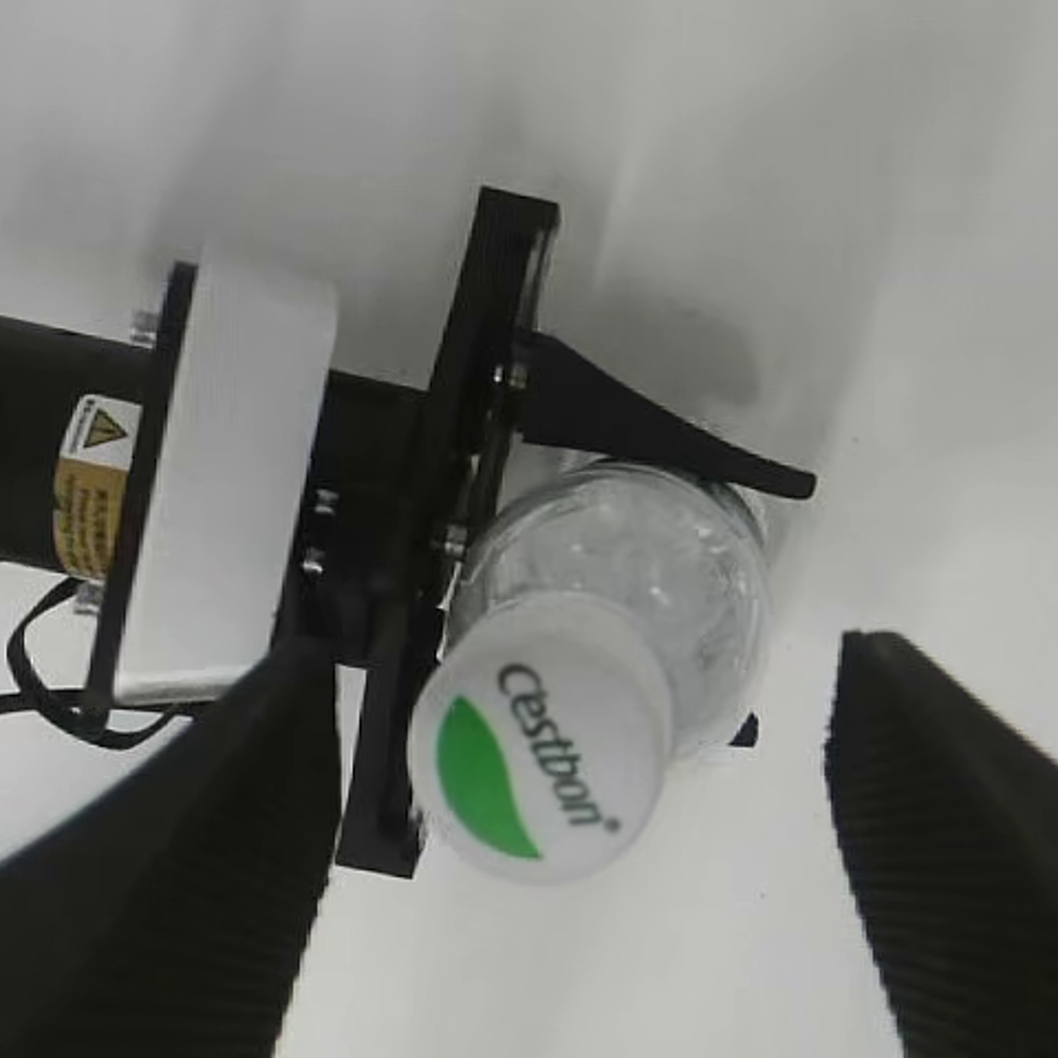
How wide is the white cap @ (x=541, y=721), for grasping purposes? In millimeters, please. 30
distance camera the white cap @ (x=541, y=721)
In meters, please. 0.126
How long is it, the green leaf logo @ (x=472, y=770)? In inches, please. 0.7
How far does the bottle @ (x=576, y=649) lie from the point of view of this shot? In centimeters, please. 12.6
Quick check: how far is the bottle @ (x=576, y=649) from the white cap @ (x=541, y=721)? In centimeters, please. 0.9
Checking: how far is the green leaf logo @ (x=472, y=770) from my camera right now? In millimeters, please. 128
